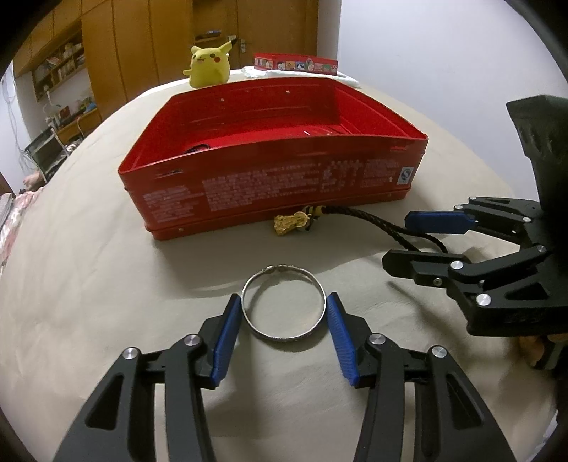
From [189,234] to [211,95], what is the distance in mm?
231

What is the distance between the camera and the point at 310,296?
5.07 inches

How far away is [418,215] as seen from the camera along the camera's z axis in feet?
0.48

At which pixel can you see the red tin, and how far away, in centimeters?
(277,185), 14.6 centimeters

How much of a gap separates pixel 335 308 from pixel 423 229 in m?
0.11

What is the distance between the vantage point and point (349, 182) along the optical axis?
15.8 centimetres

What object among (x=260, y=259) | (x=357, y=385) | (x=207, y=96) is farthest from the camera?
(x=207, y=96)

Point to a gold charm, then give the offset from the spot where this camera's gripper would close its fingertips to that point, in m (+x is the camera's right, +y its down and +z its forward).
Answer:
(291, 223), offset (0.006, -0.048, 0.025)

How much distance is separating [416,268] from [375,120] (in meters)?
0.20

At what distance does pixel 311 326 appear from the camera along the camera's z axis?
0.12 metres

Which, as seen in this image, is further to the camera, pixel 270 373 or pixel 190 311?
pixel 190 311

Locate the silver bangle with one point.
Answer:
[283, 303]

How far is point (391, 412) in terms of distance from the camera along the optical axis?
1.63 inches

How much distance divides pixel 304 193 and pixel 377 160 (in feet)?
0.21

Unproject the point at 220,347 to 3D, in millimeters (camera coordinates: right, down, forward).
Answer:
(-25, 41, 76)

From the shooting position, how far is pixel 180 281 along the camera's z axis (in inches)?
5.28

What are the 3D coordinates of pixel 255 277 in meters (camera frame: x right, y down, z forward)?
(-0.018, 0.023, 0.136)

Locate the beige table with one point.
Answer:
(88, 284)

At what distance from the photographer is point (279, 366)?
103 millimetres

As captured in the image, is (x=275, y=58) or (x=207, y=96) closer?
(x=207, y=96)

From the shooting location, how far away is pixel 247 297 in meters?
0.13
